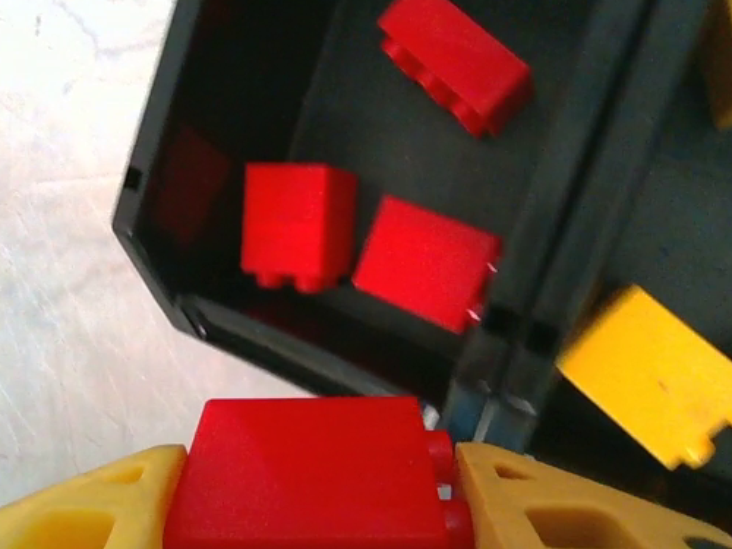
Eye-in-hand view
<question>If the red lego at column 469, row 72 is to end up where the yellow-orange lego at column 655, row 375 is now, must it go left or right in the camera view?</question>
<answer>right</answer>
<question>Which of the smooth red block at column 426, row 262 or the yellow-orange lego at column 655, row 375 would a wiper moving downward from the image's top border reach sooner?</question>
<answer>the smooth red block</answer>
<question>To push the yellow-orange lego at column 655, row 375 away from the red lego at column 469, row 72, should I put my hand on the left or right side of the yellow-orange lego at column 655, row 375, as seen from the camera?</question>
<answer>left</answer>
